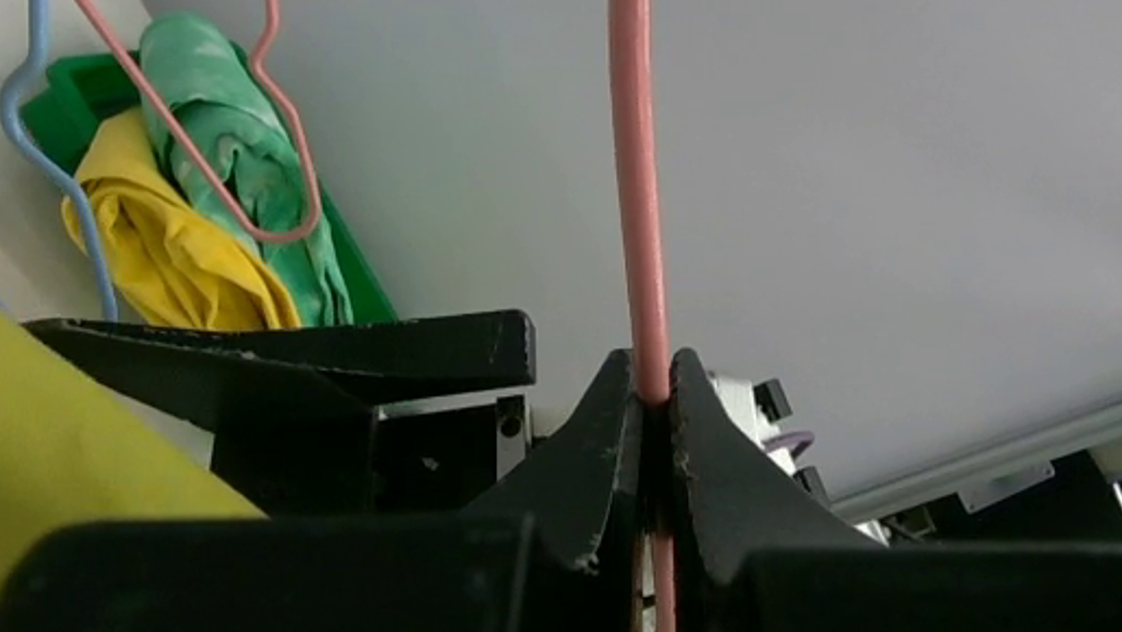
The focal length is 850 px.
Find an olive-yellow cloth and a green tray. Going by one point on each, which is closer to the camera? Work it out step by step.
Olive-yellow cloth: at (179, 266), depth ≈ 58.6 cm
Green tray: at (92, 88), depth ≈ 66.0 cm
Compare the depths: 58.6 < 66.0
Closer to the camera: olive-yellow cloth
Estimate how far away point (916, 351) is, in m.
0.909
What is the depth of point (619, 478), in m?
0.089
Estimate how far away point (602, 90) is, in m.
0.858
